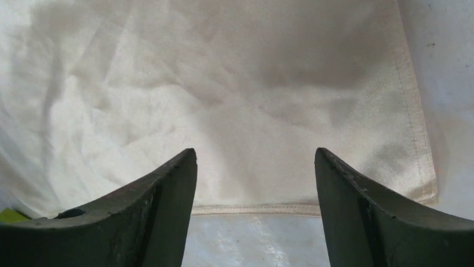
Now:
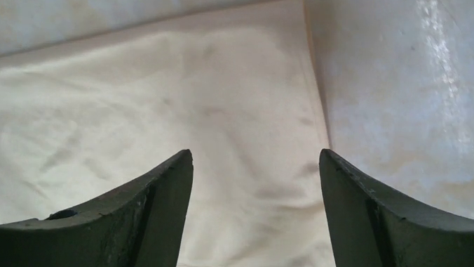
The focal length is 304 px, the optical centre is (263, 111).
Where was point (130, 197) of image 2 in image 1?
on the gripper
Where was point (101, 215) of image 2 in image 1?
on the gripper
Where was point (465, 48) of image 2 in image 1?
out of view
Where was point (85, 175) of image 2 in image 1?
[25, 54]
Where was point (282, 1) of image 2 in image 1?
out of view
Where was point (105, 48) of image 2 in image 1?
out of view
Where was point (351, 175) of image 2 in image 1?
on the gripper
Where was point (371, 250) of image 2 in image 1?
on the gripper
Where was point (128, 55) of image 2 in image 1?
out of view
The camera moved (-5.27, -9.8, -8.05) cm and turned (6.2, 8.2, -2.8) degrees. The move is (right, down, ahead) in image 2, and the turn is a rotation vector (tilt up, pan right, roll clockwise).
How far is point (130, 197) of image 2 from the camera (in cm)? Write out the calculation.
Match in image 1: it moves with the camera, so can't triangulate
Depth by eye ≈ 8.5 cm
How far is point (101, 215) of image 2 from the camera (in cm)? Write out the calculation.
Match in image 1: it moves with the camera, so can't triangulate
Depth by eye ≈ 6.9 cm
